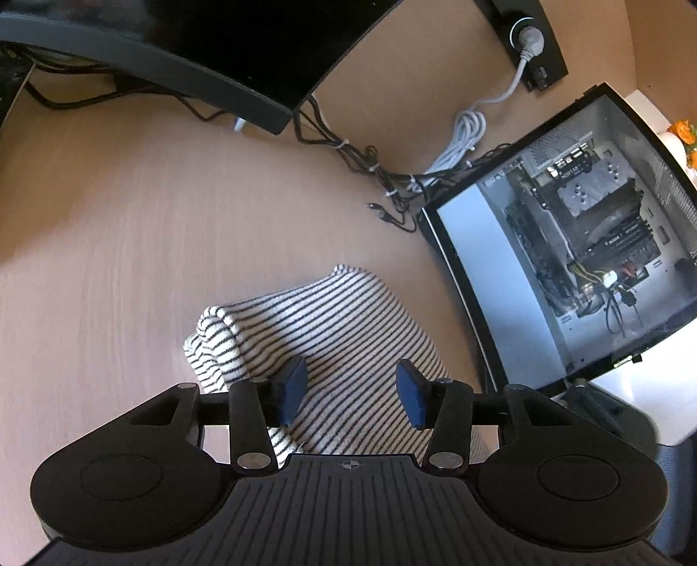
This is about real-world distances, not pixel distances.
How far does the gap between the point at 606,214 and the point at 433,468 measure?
44.4 cm

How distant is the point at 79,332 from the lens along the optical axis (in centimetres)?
13.2

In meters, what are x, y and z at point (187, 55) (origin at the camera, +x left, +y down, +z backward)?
(0.087, -0.128, -0.128)

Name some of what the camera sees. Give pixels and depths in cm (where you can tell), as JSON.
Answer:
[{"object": "monitor", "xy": [174, 47], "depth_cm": 12.1}, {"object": "wall power strip", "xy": [549, 61], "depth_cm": 34.2}, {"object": "glass-sided computer case", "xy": [580, 243]}, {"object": "wooden desk", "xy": [109, 243], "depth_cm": 16.6}, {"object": "black-and-white striped garment", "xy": [331, 331]}]

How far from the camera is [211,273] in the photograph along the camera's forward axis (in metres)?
0.217

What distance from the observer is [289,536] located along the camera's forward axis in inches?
1.66

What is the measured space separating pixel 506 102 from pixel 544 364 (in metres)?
0.417

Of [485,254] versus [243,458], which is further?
[485,254]

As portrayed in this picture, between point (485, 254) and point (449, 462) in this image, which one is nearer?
point (449, 462)

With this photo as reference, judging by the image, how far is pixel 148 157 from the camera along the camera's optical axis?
21.3 centimetres

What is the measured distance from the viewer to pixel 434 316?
42.6cm

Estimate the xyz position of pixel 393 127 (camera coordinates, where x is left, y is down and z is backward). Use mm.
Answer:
(-67, -253, -459)

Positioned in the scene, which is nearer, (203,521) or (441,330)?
(203,521)

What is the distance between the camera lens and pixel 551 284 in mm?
381

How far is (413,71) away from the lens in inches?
14.65

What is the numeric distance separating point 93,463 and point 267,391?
0.063 meters

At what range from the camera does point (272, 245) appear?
0.897 ft

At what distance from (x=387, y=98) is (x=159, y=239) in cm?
36.9
